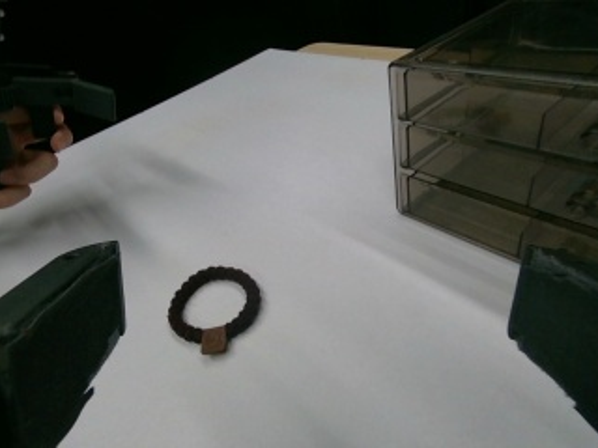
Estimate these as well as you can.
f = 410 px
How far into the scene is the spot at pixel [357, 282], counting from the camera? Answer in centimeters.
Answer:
24.6 cm
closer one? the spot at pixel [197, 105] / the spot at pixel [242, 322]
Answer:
the spot at pixel [242, 322]
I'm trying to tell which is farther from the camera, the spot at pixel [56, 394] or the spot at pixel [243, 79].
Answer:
the spot at pixel [243, 79]
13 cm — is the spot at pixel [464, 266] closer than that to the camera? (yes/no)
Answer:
no
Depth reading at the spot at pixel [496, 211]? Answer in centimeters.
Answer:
22.6 cm
